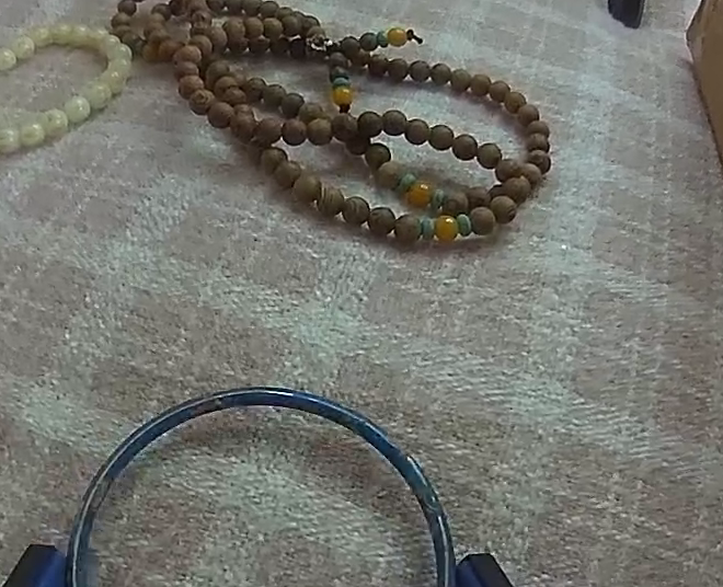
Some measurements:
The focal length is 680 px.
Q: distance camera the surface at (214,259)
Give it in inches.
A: 6.1 inches
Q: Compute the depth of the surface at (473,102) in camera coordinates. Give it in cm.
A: 20.0 centimetres
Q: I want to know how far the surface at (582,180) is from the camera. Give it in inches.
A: 7.2 inches
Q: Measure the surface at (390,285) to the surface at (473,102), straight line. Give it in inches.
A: 3.0 inches
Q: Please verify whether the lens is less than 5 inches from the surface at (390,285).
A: No
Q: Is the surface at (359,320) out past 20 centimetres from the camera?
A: No
